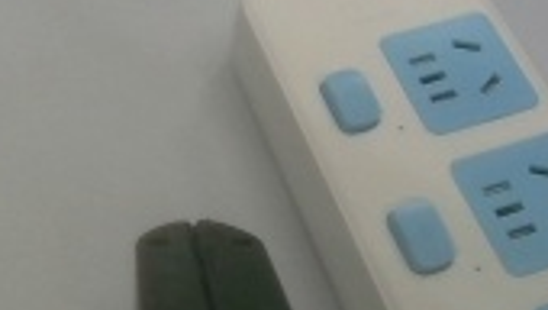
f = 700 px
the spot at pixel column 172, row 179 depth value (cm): 21.3
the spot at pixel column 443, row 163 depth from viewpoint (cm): 19.6
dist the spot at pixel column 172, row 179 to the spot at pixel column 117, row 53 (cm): 5.0
